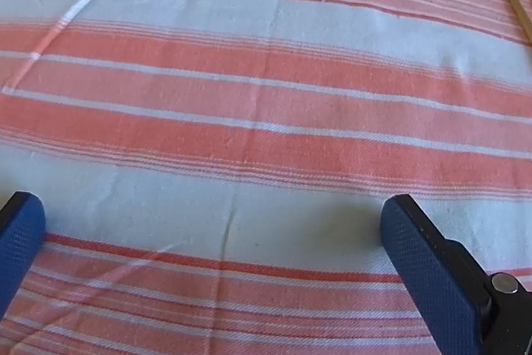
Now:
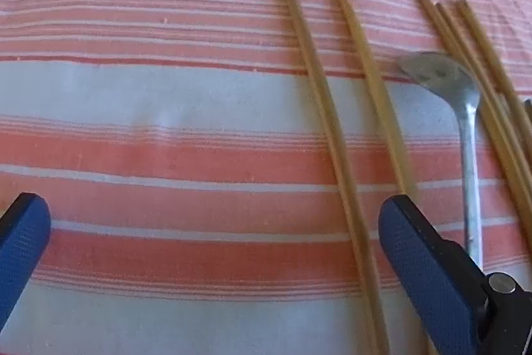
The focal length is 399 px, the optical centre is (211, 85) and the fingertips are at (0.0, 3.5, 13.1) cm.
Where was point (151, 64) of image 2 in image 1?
[438, 21]
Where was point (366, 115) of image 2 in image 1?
out of view
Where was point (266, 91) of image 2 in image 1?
[513, 54]
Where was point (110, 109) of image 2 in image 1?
[420, 51]
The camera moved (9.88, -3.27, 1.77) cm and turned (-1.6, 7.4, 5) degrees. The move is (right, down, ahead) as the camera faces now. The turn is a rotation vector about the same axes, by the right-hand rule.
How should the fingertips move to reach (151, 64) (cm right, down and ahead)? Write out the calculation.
Same point in image 1: (438, 21)
Lens distortion: too large to triangulate
Depth ≈ 14.8 cm
Right of the camera = (x − centre x) × depth ÷ focal length = (151 − 211) × 14.8 ÷ 399 = -2.2 cm
Down from the camera = (y − centre y) × depth ÷ focal length = (64 − 85) × 14.8 ÷ 399 = -0.8 cm
From the fingertips = (right, down, depth) − fingertips = (-2.2, -0.8, 14.8) − (0.0, 3.5, 13.1) = (-2.2, -4.3, 1.7) cm
Between the fingers? no
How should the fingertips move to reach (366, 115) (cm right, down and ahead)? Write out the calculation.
Same point in image 1: out of view, so can't triangulate
Depth ≈ 14.1 cm
Right of the camera ≈ 5.8 cm
Down from the camera ≈ 1.1 cm
From the fingertips = (right, down, depth) − fingertips = (5.8, 1.1, 14.1) − (0.0, 3.5, 13.1) = (5.8, -2.4, 1.0) cm
Between the fingers? no
